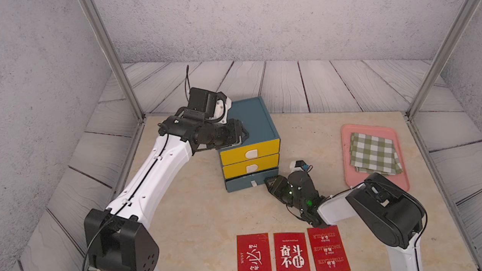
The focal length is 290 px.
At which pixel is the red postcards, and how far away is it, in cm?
(328, 253), 85.6 cm
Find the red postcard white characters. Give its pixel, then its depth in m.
(291, 258), 0.848 m
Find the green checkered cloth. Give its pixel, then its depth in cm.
(369, 154), 108.1 cm
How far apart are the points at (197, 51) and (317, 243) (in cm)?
77.1
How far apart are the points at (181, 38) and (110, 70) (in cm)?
29.6
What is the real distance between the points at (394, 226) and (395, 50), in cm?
74.2
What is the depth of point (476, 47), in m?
0.895
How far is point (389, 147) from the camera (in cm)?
110.6
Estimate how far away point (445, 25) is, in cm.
97.3
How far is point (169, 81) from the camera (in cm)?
115.1
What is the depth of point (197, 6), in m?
0.925
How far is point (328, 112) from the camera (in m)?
1.266
